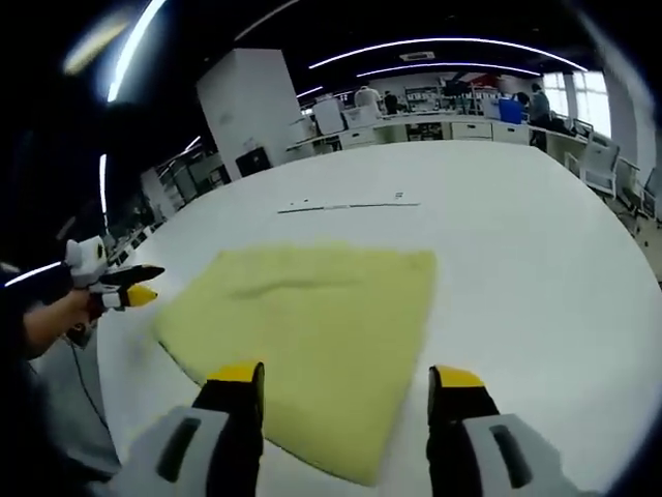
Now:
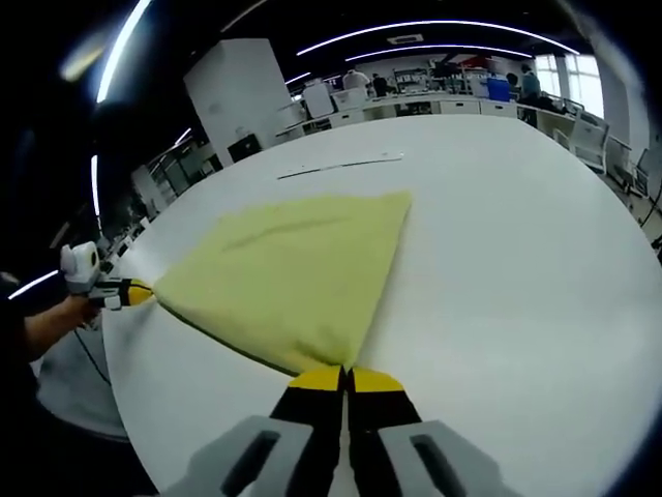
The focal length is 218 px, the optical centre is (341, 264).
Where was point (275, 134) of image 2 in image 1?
[285, 148]
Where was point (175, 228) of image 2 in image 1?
[174, 250]
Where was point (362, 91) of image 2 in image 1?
[373, 109]
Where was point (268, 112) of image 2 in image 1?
[278, 126]
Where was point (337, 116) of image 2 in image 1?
[347, 134]
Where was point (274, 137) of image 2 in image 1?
[284, 151]
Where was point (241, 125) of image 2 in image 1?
[251, 137]
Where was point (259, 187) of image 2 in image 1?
[261, 220]
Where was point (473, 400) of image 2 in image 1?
out of view
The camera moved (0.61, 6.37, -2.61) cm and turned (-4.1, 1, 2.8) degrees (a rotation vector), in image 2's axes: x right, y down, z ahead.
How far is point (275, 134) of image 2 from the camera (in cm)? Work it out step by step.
Match in image 1: (285, 148)
Lens distortion: too large to triangulate
Depth by eye ≈ 228.1 cm
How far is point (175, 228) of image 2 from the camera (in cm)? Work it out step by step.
Match in image 1: (174, 250)
Lens distortion: too large to triangulate
Depth by eye ≈ 55.8 cm
